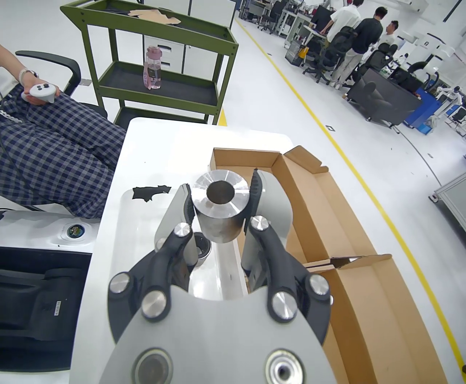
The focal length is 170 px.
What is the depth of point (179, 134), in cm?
56.3
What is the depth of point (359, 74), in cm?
275.3
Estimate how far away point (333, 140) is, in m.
1.928
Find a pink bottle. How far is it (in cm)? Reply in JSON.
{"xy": [153, 68], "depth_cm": 95.4}
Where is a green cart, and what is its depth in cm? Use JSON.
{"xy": [153, 31], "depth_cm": 66.5}
